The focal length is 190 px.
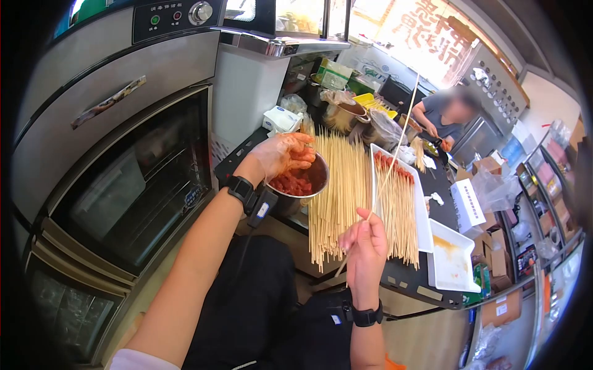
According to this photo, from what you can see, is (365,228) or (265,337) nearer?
(365,228)

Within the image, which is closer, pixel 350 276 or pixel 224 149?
pixel 350 276

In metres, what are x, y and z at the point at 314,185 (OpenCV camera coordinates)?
(0.034, -0.001, 0.465)

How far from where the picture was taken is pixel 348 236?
10.80 inches

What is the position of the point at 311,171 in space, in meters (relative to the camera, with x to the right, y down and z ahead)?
(0.028, -0.035, 0.480)

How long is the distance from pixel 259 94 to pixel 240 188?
33.5 cm

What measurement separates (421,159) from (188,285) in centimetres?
108.2

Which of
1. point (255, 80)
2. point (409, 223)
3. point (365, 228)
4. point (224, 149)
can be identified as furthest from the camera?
point (224, 149)

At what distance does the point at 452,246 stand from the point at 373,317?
0.580 meters

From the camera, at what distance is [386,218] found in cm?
49.8

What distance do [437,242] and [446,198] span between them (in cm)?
32.5

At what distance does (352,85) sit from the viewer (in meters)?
1.092

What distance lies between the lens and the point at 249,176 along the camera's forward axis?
1.008 ft

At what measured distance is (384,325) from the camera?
72.3 centimetres

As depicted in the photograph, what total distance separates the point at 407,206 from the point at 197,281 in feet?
1.975

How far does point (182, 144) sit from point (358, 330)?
75.3 centimetres

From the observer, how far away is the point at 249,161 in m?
0.310

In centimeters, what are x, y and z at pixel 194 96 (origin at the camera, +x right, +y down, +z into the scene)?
(-29.0, -24.3, 41.8)

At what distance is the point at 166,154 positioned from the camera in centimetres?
53.3

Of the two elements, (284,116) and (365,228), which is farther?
(284,116)

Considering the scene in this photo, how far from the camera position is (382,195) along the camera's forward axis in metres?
0.544

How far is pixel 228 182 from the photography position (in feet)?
0.946

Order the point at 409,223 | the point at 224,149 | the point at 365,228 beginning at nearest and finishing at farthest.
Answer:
the point at 365,228 < the point at 409,223 < the point at 224,149
